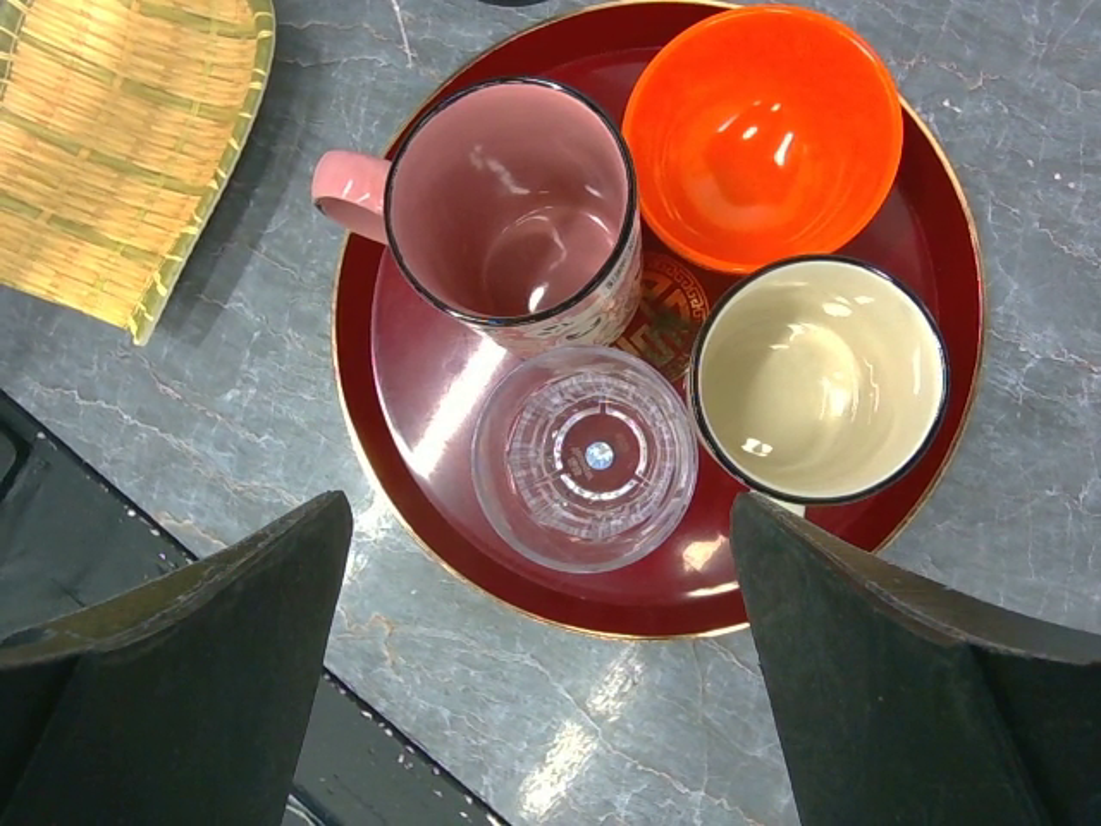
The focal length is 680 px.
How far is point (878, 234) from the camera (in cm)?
31.8
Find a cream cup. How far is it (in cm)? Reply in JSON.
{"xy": [819, 362], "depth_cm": 30.9}
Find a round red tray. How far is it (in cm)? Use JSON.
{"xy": [415, 370], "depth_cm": 35.0}
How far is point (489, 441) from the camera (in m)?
0.260
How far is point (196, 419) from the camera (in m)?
0.376
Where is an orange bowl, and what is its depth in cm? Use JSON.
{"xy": [762, 121], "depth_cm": 29.4}
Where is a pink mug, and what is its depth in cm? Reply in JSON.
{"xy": [503, 207], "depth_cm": 30.4}
